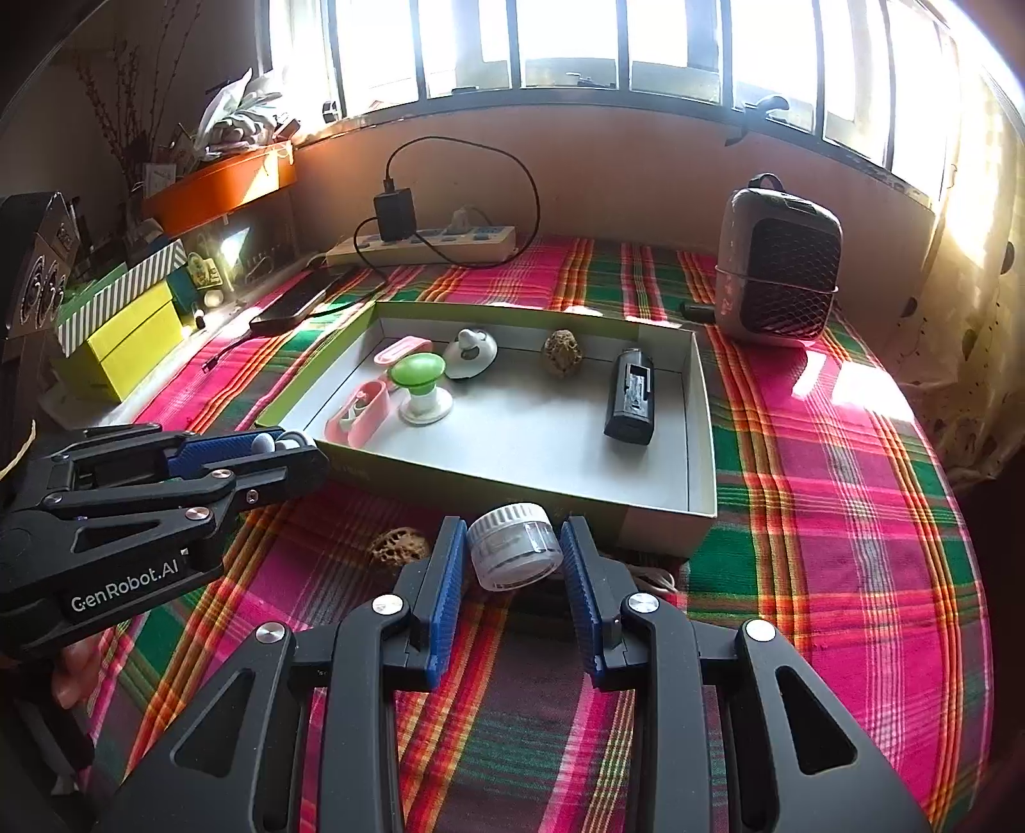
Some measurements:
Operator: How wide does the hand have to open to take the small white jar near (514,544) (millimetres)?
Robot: 26 mm
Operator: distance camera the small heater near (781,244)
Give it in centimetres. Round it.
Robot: 22 cm
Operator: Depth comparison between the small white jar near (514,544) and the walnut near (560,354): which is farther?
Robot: The walnut
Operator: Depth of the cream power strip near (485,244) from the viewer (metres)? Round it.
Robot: 0.42 m
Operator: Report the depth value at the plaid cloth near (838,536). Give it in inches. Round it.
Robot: 6 in
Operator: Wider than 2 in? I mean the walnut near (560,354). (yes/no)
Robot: No
